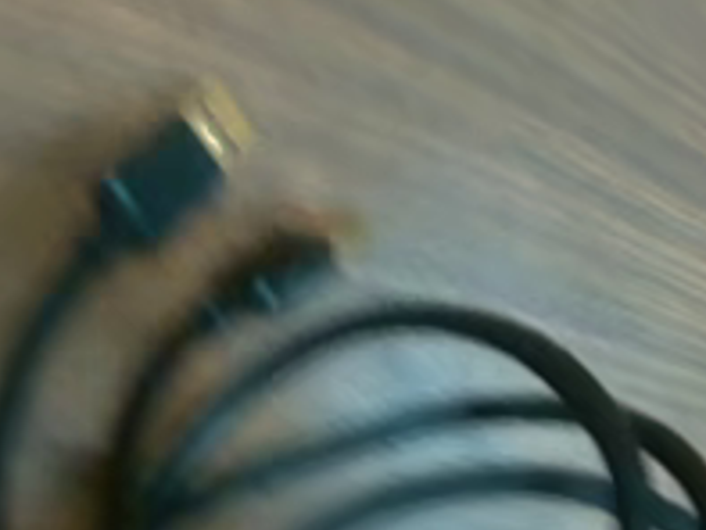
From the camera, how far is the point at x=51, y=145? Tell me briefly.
18.3 cm, roughly.
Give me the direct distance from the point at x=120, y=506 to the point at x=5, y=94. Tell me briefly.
That's roughly 7.2 cm.
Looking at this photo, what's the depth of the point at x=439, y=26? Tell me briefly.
The depth is 24.0 cm.
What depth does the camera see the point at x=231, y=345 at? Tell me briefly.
I'd estimate 21.1 cm.
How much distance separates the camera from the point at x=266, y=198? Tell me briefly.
Around 21.3 cm.
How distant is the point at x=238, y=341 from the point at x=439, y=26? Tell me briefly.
The distance is about 7.8 cm.
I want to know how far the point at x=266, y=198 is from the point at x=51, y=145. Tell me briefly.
About 4.5 cm apart.
